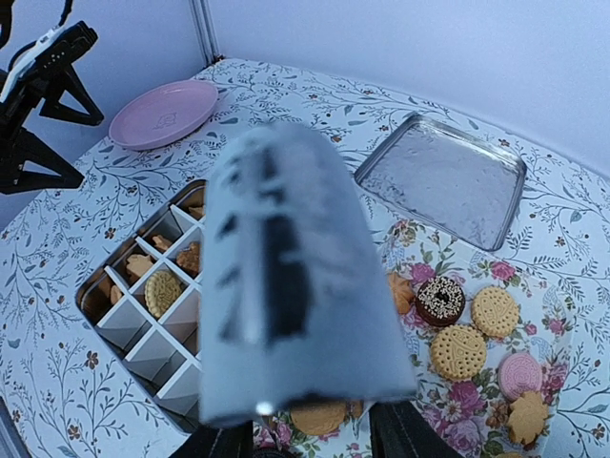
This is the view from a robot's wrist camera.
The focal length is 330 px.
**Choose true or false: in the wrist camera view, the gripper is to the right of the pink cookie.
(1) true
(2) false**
2

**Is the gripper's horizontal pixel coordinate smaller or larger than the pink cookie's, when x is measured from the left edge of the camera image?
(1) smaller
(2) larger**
1

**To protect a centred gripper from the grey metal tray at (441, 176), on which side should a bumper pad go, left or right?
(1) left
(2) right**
2

